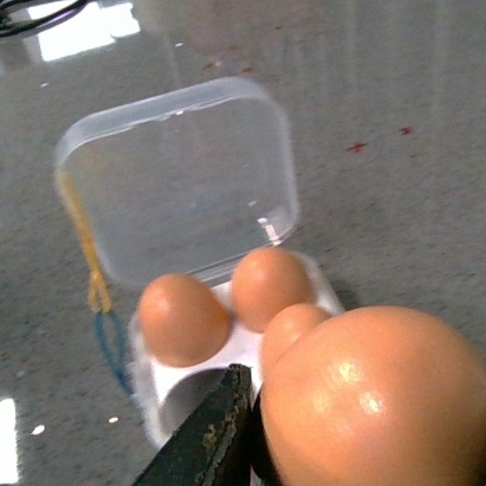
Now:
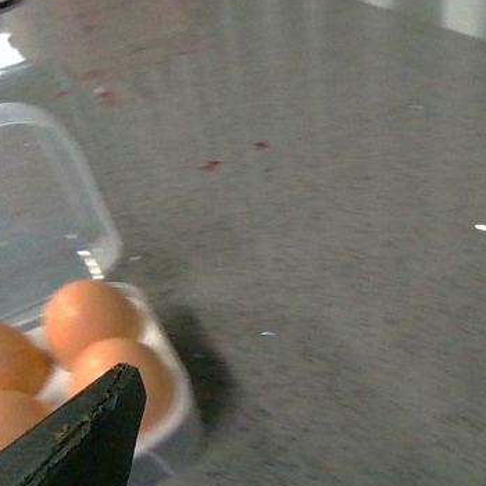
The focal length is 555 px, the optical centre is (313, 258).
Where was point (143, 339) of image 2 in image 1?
[322, 308]
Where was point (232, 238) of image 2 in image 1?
[382, 219]
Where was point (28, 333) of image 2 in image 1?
[213, 290]
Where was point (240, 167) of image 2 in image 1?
[386, 151]
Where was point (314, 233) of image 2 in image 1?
[465, 223]
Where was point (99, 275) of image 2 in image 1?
[276, 241]
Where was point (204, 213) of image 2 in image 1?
[353, 193]
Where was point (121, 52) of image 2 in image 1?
[259, 29]
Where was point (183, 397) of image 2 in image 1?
hidden
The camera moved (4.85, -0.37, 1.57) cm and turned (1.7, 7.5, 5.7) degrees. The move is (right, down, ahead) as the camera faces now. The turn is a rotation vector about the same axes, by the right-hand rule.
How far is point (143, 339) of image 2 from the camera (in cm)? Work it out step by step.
In image 1: (322, 308)
Lens distortion: small
Corrected for the turn = (322, 308) rotated by (-1.7, -7.5, -5.7) degrees = (255, 327)
Parallax in x = 255 − 143 = 112 px
Pixels from centre = 255 − 313 = -58 px
Depth = (focal length × move right − pixels from centre × move ahead) ÷ parallax = (555 × 4.85 − (-58) × 1.57) ÷ 112 = (2691.75 − (-91.06)) ÷ 112 = 2782.81 ÷ 112 = 24.8 cm
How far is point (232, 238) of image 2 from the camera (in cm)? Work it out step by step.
In image 1: (382, 219)
Lens distortion: small
Corrected for the turn = (382, 219) rotated by (-1.7, -7.5, -5.7) degrees = (306, 233)
Parallax in x = 306 − 232 = 74 px
Pixels from centre = 306 − 313 = -7 px
Depth = (focal length × move right − pixels from centre × move ahead) ÷ parallax = (555 × 4.85 − (-7) × 1.57) ÷ 74 = (2691.75 − (-10.99)) ÷ 74 = 2702.74 ÷ 74 = 36.5 cm
